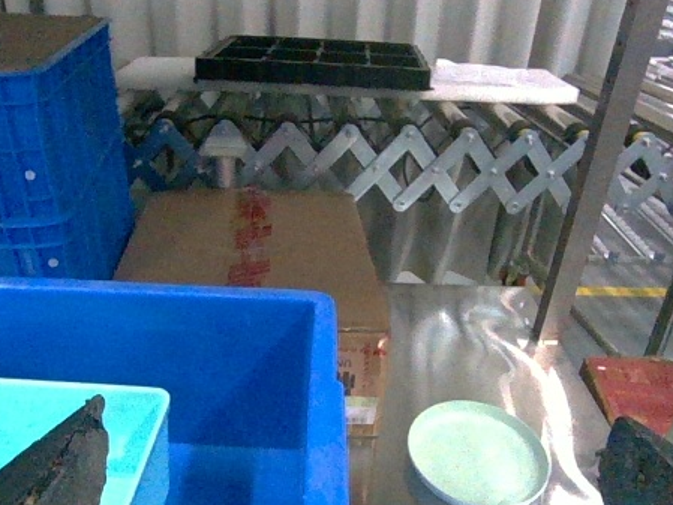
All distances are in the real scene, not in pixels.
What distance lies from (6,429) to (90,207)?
0.34 m

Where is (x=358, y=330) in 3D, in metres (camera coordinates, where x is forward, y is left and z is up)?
(0.767, -0.026, -0.100)

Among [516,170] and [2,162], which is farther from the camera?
[516,170]

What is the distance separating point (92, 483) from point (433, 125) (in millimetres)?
1140

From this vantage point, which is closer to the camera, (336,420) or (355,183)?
(336,420)

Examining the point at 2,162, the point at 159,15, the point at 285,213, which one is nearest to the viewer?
the point at 2,162

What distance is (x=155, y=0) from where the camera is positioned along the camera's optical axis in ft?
5.12

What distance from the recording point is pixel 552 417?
884 mm

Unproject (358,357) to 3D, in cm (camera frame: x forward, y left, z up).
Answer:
(77.7, -2.7, -13.7)

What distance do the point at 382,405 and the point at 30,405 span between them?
528 mm

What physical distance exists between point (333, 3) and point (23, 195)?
1173 mm

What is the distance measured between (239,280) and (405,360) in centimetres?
31.2

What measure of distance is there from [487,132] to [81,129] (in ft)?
2.40

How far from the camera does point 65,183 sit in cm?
66.7

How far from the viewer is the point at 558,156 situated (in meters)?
1.13

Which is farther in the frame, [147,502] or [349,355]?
[349,355]

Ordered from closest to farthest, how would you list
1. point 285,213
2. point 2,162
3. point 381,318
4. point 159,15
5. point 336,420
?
point 336,420 → point 2,162 → point 381,318 → point 285,213 → point 159,15

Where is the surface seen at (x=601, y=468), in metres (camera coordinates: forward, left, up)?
(0.101, -0.044, -0.036)

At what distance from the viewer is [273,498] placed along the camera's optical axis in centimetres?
51.5

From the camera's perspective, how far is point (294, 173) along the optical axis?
1130 millimetres

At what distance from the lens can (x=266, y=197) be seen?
42.19 inches

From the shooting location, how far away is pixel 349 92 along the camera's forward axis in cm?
117.8

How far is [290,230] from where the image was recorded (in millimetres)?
976
